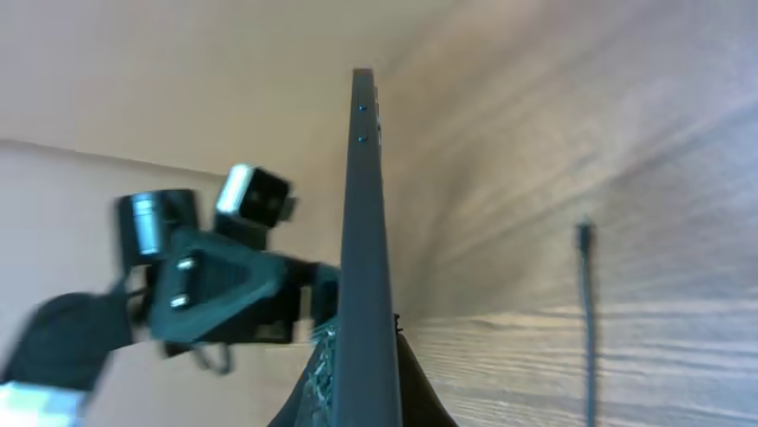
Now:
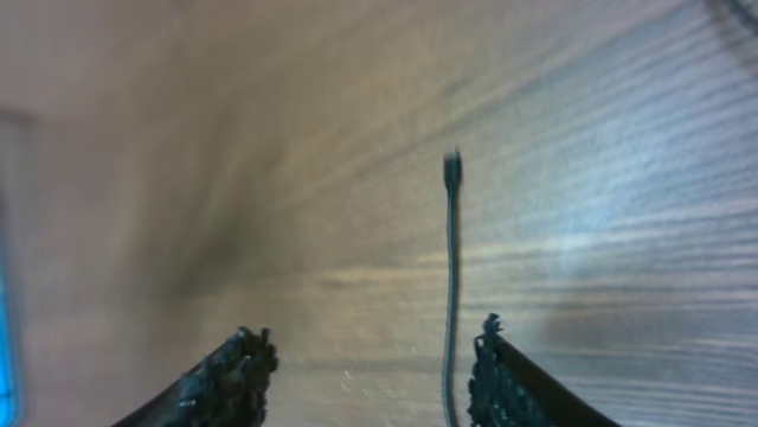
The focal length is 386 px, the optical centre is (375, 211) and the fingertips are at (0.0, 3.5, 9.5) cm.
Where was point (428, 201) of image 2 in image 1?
[565, 261]
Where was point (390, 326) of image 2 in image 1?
[537, 366]
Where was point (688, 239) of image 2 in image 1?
out of view
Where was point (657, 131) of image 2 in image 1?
out of view
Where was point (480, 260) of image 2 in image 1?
[613, 315]
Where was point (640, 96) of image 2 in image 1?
out of view
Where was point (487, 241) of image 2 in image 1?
[619, 299]
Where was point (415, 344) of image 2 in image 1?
[559, 384]
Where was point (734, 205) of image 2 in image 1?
out of view
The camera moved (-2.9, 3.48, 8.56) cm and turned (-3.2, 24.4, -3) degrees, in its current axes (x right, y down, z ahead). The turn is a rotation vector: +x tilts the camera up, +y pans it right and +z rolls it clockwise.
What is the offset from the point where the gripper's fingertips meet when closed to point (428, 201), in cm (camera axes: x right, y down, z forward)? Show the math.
Same point in image 1: (565, 261)
Lens distortion: small
Without the rotation = (565, 261) rotated by (3.2, -24.4, 3) degrees = (385, 240)
Shift in x = 385 - 428 = -43 px
Pixels from centre = 385 - 375 = 10 px
Depth = (focal length * move right - pixels from centre * move ahead) / shift = (386 * (-2.9) - 10 * 8.56) / (-43) = (-1119.4 - 85.6) / (-43) = -1205 / (-43) = 28.0 cm
Right of the camera = (x - centre x) * depth / focal length = (428 - 375) * 28.0 / 386 = 3.8 cm
Down from the camera = (y - centre y) * depth / focal length = (201 - 211) * 28.0 / 386 = -0.7 cm
From the fingertips = (right, down, depth) - fingertips = (3.8, -0.7, 28.0) - (0.0, 3.5, 9.5) = (3.8, -4.2, 18.5) cm
Would closing now pinch that exact spot? no
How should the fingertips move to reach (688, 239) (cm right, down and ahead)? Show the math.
Same point in image 1: out of view, so can't triangulate
Estimated depth: about 20.5 cm
Right of the camera: about 16.9 cm
Down from the camera: about 1.5 cm
From the fingertips = (right, down, depth) - fingertips = (16.9, 1.5, 20.5) - (0.0, 3.5, 9.5) = (16.9, -2.0, 11.0) cm
Would closing now pinch that exact spot? no
